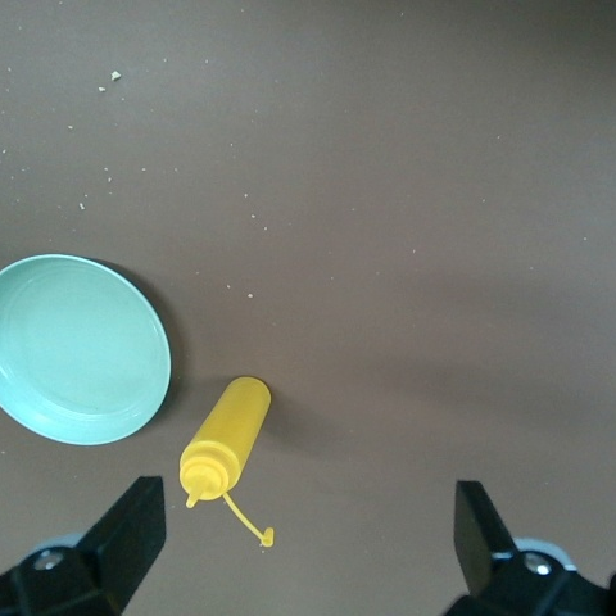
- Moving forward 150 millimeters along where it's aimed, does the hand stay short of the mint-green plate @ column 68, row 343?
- Yes
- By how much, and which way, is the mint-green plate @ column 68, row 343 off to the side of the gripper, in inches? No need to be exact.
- It comes to 11 inches to the left.
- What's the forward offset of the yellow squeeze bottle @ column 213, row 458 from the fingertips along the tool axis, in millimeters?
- Approx. 203 millimeters.
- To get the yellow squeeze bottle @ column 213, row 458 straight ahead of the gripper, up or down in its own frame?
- The gripper should go down.
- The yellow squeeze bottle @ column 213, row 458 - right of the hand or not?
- No
